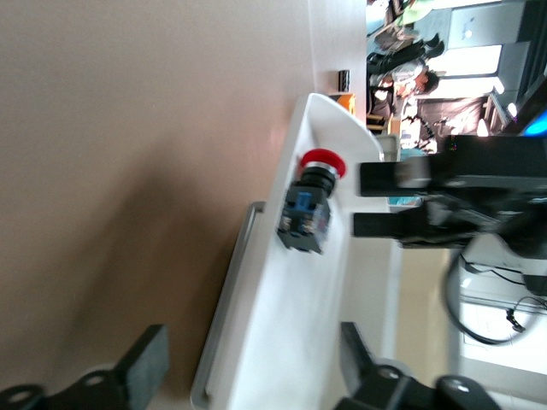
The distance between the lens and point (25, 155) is 0.211 metres.
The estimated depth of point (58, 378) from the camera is 0.245 metres.
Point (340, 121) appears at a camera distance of 0.294 metres.
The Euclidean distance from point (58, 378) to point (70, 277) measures 0.076 metres.
